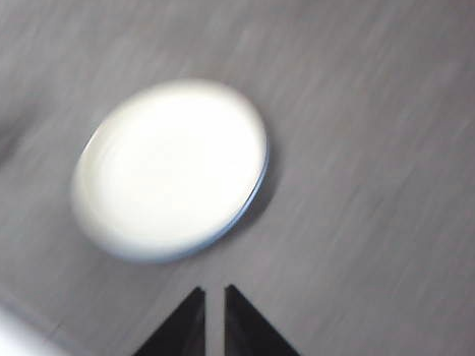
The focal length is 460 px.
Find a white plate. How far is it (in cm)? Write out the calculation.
Location: (169, 168)
Opposite edges: (108, 251), (233, 89)
Span in the image = √((233 - 108)² + (251 - 89)²) = 205 px
Actual span ≈ 25.0 cm
Depth = focal length × actual span / span in the image = 460 × 25.0 / 205 = 56.1 cm
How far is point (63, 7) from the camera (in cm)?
76.3
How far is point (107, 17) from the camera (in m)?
0.72
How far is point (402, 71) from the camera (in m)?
0.53
